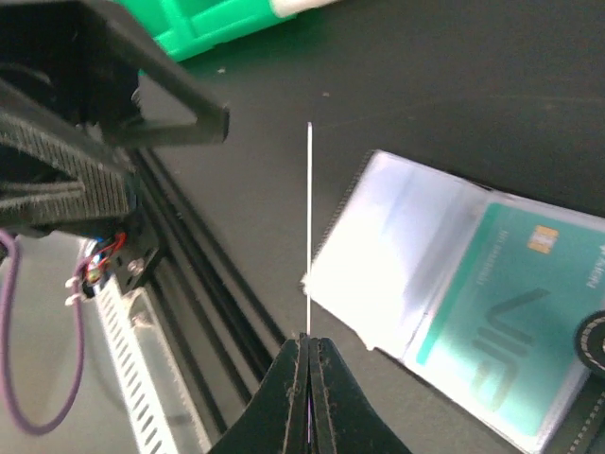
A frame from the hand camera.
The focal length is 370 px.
Which is further off, the surface at (280, 261) or the surface at (76, 323)? the surface at (76, 323)
Which is the far one, the surface at (423, 429) or the surface at (330, 374)? the surface at (423, 429)
Has the surface at (144, 428) got more than 13 cm of space between it and the camera? yes
How far away from the viewer does the surface at (105, 31) sit in cm? roughly 15.6 cm
The surface at (589, 267) and the surface at (76, 323): distance in cm? roughly 44.3 cm
How far is the surface at (144, 428) to the surface at (330, 374) in cm? roughly 28.7 cm
